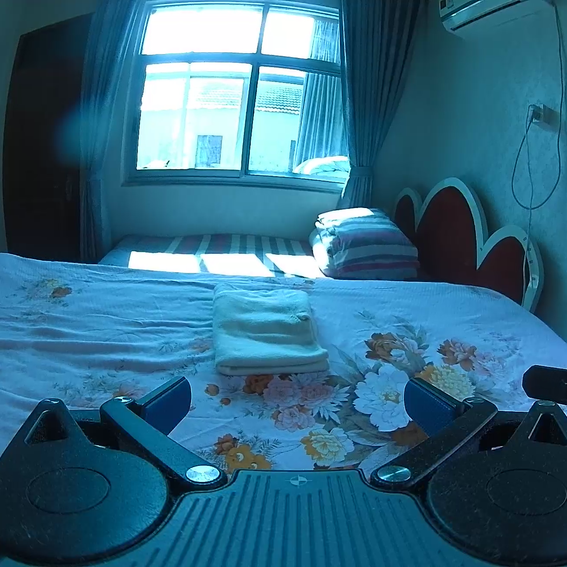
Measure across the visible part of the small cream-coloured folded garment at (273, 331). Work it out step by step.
Actual size: about 18.0 cm
Edge pixels: (213, 331), (315, 331)
Size in pixels = 315 - 213 = 102 px
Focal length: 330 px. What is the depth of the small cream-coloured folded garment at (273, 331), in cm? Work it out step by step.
Depth = focal length * actual size / size in pixels = 330 * 18.0 / 102 = 58.2 cm
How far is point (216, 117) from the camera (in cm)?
201.1
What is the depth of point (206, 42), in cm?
171.4
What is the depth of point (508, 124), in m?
1.155
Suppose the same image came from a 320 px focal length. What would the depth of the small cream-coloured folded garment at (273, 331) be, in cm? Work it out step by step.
Depth = focal length * actual size / size in pixels = 320 * 18.0 / 102 = 56.5 cm
